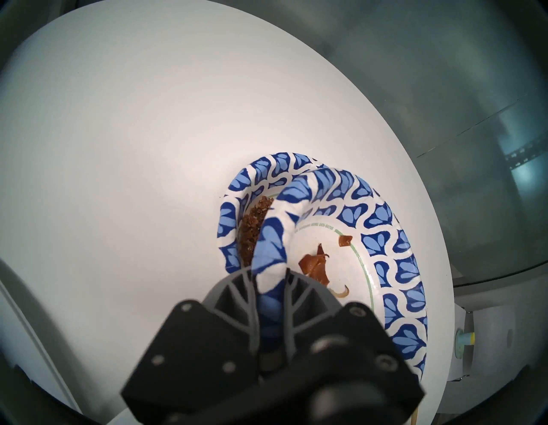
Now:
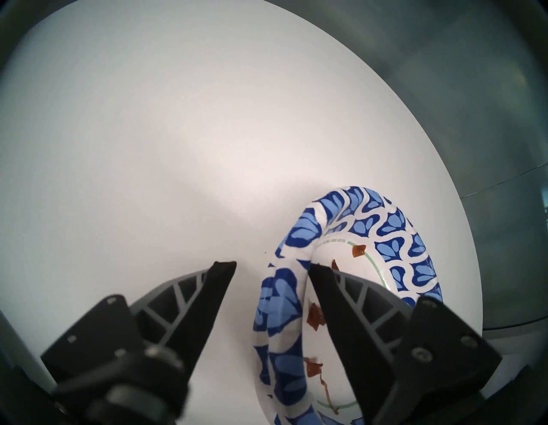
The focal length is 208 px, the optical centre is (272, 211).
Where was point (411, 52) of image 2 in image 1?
[348, 29]
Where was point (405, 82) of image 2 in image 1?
[347, 58]
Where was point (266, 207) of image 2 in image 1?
[217, 165]
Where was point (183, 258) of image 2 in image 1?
[154, 204]
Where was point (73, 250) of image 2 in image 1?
[69, 207]
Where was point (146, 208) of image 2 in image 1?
[121, 171]
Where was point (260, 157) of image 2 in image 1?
[209, 128]
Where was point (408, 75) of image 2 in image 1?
[348, 51]
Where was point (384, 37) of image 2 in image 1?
[322, 19]
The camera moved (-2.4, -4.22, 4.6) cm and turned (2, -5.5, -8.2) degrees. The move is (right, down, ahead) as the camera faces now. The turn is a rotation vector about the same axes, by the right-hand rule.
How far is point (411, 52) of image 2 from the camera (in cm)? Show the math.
Same point in image 1: (348, 29)
Lens distortion: too large to triangulate
Depth by eye ≈ 39.6 cm
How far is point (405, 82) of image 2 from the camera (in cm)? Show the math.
Same point in image 1: (347, 58)
Lens distortion: too large to triangulate
Depth by eye ≈ 45.7 cm
